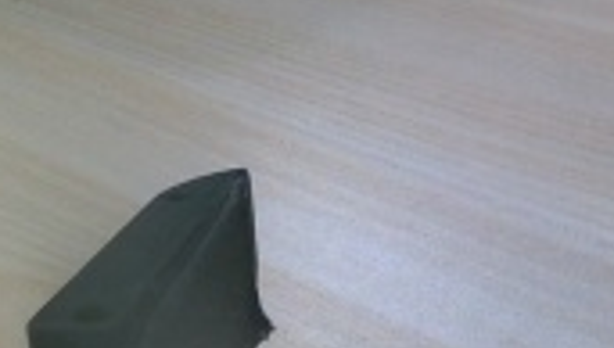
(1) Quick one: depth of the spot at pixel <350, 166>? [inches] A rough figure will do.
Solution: 7 inches
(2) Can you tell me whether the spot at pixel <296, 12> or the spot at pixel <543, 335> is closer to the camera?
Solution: The spot at pixel <543, 335>
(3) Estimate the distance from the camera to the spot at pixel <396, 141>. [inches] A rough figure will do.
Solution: 7 inches
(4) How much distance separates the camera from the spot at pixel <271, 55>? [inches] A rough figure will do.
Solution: 8 inches
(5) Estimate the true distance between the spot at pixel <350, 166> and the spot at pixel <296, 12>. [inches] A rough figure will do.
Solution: 2 inches
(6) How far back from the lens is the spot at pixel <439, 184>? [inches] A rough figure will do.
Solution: 7 inches
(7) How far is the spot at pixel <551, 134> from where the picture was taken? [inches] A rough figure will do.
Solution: 6 inches
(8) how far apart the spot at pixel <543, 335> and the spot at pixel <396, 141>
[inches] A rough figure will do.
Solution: 2 inches
